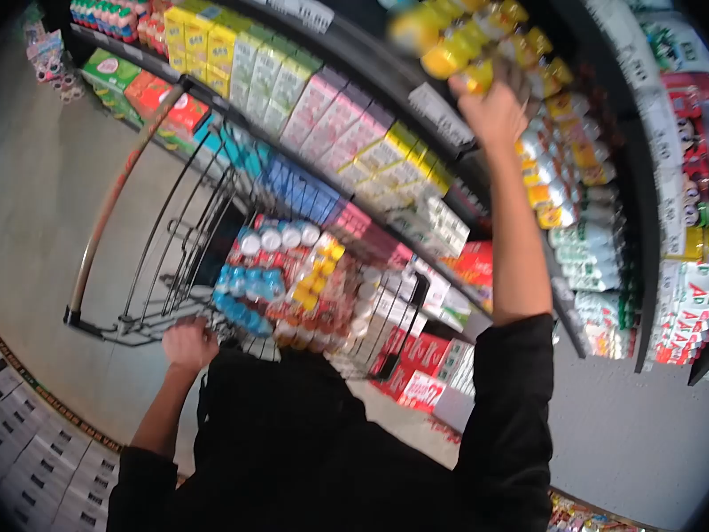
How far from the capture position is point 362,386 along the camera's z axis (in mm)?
1360

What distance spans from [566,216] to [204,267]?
74.5cm

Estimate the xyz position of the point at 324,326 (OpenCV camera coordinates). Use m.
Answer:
(-0.082, 0.167, 0.741)

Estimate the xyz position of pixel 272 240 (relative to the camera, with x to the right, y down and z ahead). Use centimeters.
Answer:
(-21.1, -6.6, 67.7)

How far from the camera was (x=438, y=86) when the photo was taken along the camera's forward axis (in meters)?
0.313

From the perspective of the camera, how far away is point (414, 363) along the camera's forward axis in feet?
3.934

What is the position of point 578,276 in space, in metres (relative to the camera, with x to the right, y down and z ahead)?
(0.479, 0.019, 0.437)

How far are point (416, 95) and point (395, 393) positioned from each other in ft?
3.960

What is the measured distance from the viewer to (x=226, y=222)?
58.7cm

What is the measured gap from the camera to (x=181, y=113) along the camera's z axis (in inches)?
23.41

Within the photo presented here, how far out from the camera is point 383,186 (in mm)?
541

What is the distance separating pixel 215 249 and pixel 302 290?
9.72 inches

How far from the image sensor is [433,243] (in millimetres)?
654

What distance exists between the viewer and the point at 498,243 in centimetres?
27.8

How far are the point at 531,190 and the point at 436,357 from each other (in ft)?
3.023

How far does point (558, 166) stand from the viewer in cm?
32.2

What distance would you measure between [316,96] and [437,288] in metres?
0.811

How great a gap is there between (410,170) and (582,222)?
0.336 meters
